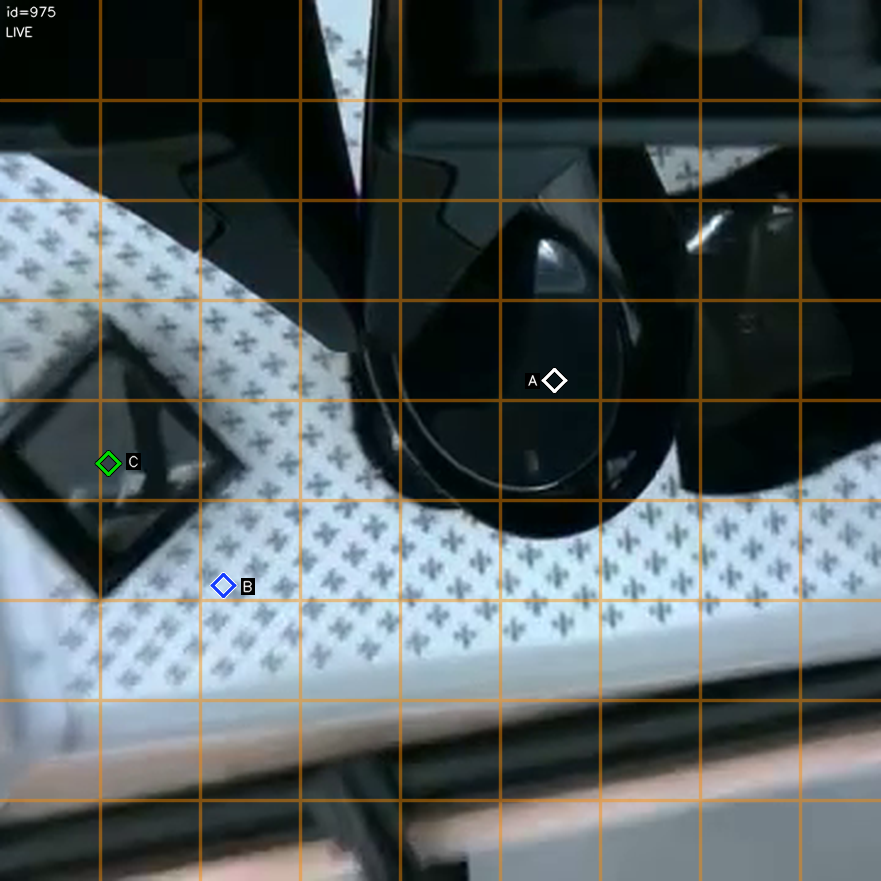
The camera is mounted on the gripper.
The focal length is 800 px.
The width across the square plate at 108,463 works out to 61mm.
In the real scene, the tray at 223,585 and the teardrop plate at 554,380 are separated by 162mm, point to point.
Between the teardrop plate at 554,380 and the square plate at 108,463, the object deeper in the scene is the square plate.
